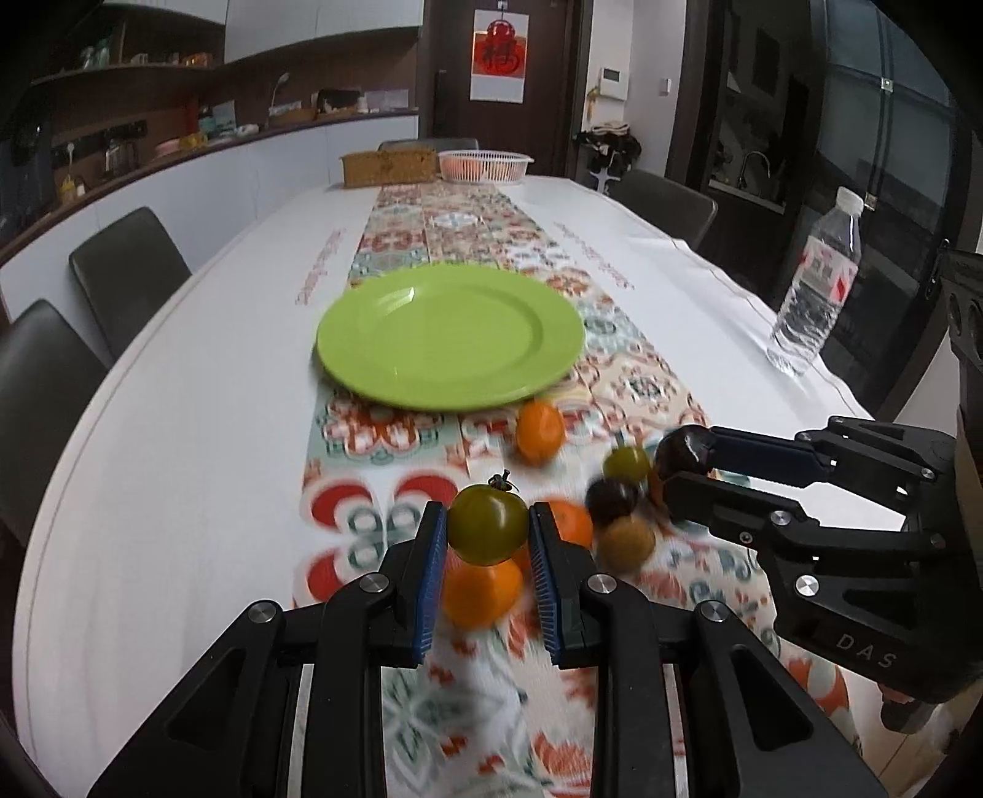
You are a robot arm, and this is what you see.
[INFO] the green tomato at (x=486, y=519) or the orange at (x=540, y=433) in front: The green tomato.
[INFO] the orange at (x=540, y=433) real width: 3 cm.
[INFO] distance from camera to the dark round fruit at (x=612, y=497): 18 cm.
